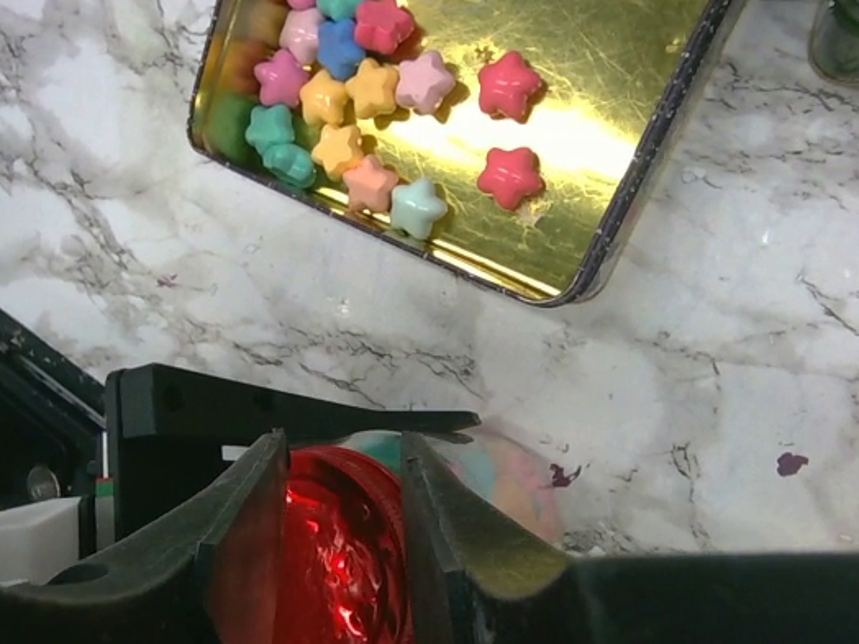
* **left or right from the gripper to the small jar at <848, 40>:** right
* **jaw tips to the small jar at <848, 40> forward along the tool axis (cm):** 9.9
